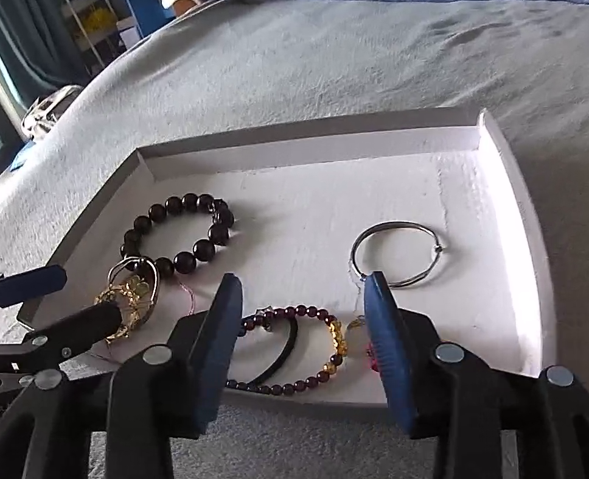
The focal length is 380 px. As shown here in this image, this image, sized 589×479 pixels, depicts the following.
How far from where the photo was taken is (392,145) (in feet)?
0.83

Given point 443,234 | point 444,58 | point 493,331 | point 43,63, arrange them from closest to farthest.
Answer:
point 493,331, point 443,234, point 444,58, point 43,63

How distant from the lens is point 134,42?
5.326ft

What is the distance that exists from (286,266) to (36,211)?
31.9cm

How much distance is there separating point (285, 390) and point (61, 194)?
1.143 ft

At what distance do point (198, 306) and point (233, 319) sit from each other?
11.3cm

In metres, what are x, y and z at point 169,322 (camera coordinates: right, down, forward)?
(-0.074, 0.051, 0.213)

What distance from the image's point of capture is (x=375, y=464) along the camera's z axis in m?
0.13

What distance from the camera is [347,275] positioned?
0.20 m

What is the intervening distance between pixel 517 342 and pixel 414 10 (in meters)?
0.59

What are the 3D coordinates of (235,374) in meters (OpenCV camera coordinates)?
(-0.030, 0.069, 0.180)

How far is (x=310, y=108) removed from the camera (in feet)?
1.16

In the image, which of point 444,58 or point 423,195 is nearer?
point 423,195

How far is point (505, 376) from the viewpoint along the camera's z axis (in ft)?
0.25

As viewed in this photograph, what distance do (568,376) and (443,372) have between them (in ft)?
0.10

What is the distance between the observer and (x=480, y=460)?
50 millimetres

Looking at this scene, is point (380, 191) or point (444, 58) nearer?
point (380, 191)

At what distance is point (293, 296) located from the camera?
205 millimetres

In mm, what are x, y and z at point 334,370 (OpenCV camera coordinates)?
(18, 60, 165)

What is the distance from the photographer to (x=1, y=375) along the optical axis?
0.11 metres

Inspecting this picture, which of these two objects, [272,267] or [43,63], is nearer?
[272,267]

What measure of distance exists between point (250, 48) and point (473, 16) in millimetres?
356

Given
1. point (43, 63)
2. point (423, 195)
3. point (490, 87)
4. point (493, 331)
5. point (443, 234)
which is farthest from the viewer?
point (43, 63)
